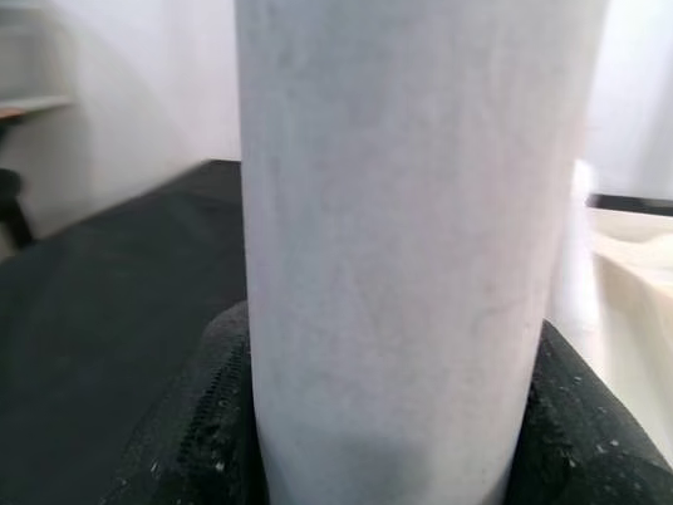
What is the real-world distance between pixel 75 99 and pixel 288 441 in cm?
95.1

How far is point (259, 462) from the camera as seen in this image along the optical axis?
6.8cm

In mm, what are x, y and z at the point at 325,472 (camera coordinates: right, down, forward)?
(-1, 26, 60)

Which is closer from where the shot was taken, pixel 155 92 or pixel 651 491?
pixel 651 491

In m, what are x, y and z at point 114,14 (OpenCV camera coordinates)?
(-0.350, -0.376, 0.788)

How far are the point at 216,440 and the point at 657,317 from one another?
1.173 feet

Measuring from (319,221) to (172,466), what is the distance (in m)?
0.033

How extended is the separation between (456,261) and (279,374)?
0.024 meters

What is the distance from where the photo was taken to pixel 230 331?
2.88 inches

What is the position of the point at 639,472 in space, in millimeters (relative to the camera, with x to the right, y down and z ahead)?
(33, 24, 56)

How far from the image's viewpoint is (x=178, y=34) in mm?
774

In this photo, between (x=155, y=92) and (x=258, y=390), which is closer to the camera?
(x=258, y=390)

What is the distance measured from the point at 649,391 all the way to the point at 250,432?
11.58 inches

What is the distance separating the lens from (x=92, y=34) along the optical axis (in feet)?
2.651

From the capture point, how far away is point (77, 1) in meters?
0.796

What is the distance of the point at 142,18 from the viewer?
2.558 feet

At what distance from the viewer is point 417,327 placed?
5.3 cm

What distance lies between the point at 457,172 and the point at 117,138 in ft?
3.018

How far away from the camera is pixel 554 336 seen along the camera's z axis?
72mm

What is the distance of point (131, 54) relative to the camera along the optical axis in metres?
0.804

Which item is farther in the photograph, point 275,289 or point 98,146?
point 98,146
